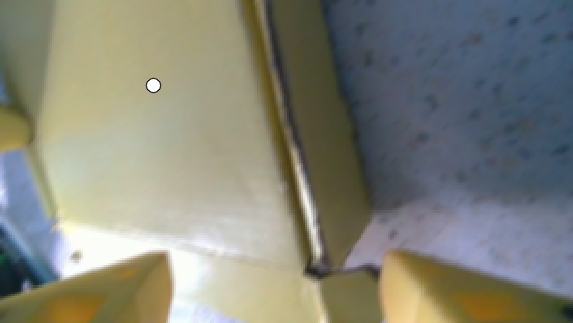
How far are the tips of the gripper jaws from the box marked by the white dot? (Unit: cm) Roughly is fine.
8
